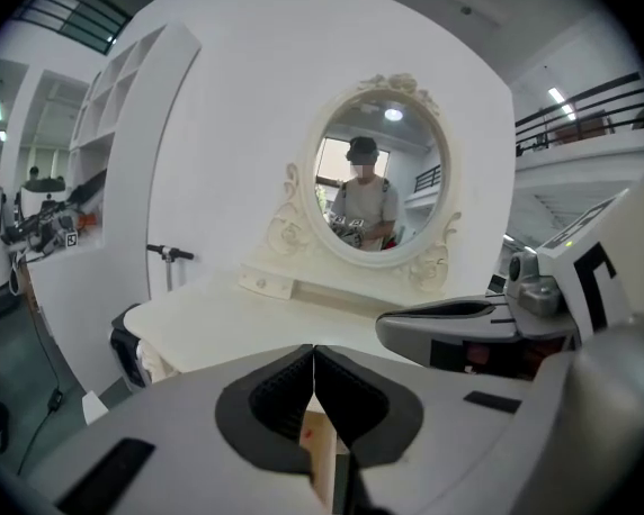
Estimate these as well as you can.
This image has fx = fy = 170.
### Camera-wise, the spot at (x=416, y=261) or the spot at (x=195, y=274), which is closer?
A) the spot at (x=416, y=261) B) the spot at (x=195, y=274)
A) the spot at (x=416, y=261)

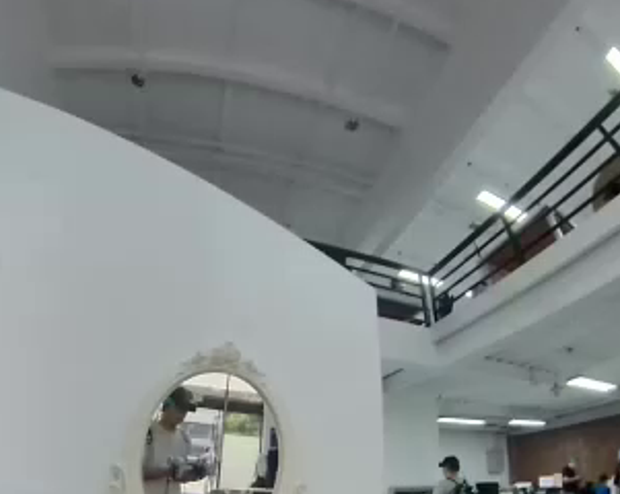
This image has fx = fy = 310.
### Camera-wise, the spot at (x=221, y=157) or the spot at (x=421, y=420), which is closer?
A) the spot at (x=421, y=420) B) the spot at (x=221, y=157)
A) the spot at (x=421, y=420)

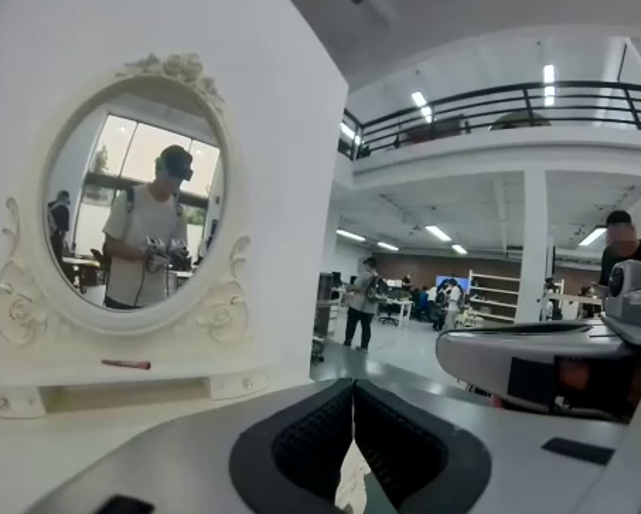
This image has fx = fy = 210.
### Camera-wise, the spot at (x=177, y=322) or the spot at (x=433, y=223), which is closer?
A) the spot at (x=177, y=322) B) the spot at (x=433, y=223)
A) the spot at (x=177, y=322)

